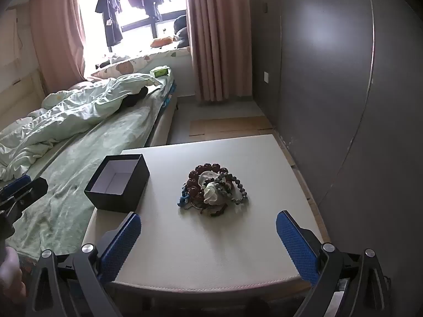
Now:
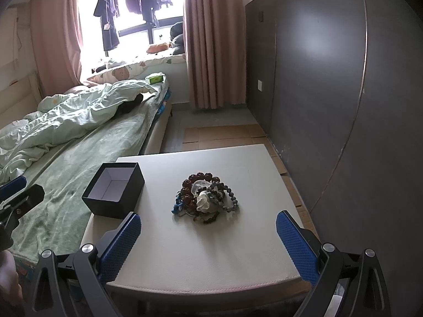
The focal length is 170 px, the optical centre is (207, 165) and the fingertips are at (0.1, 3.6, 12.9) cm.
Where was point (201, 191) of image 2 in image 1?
[208, 182]
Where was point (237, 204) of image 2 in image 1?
[247, 196]
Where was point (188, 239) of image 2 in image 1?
[194, 233]
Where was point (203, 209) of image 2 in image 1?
[210, 201]
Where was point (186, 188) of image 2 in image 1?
[193, 180]
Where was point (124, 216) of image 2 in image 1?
[125, 215]
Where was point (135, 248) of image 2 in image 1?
[136, 246]
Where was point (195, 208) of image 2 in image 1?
[202, 201]
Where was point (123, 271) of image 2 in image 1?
[125, 269]
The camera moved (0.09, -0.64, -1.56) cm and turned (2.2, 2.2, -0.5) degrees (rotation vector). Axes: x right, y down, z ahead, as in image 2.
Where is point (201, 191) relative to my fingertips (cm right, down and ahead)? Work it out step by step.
Same point in image 1: (208, 182)
Lens distortion: small
Without the rotation = (208, 182) rotated by (-2.2, -2.2, 0.5) degrees = (201, 189)
Parallax in y = 189 − 191 = -2 px, too small to triangulate
Estimated depth ≈ 31.8 cm
Right of the camera = (x − centre x) × depth / focal length = (201 − 207) × 31.8 / 170 = -1.1 cm
Down from the camera = (y − centre y) × depth / focal length = (191 − 165) × 31.8 / 170 = 4.9 cm
Offset = (right, down, depth) − fingertips = (-1.1, 4.9, 31.8) − (0.1, 3.6, 12.9) = (-1.2, 1.3, 18.9) cm
Between the fingers? no
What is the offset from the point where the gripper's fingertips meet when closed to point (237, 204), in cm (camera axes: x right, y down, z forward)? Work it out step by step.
Same point in image 1: (247, 196)
Lens distortion: small
Without the rotation = (247, 196) rotated by (-2.2, -2.2, 0.5) degrees = (240, 203)
Parallax in x = 240 − 237 = 3 px, too small to triangulate
Estimated depth ≈ 32.6 cm
Right of the camera ≈ 5.9 cm
Down from the camera ≈ 7.9 cm
Offset = (right, down, depth) − fingertips = (5.9, 7.9, 32.6) − (0.1, 3.6, 12.9) = (5.8, 4.3, 19.7) cm
Between the fingers? no
